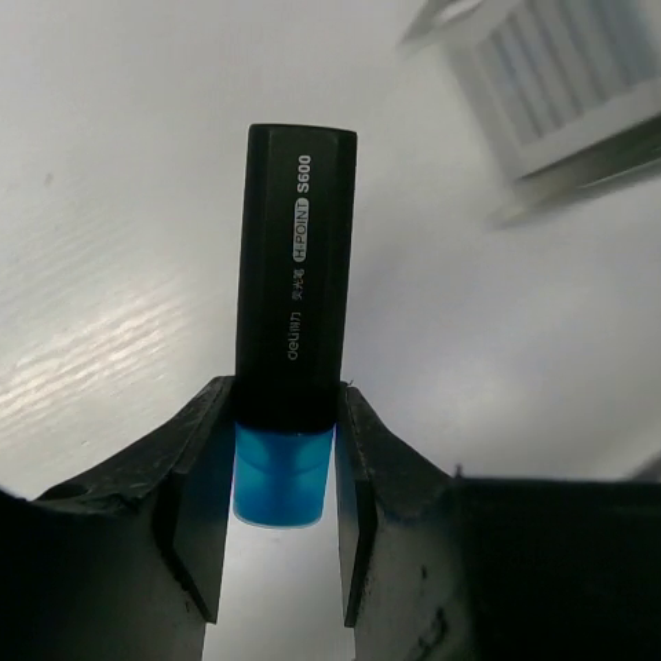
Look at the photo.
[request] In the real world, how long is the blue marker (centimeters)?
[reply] 9.8
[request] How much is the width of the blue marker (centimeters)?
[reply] 2.6
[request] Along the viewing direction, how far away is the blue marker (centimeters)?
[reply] 11.9
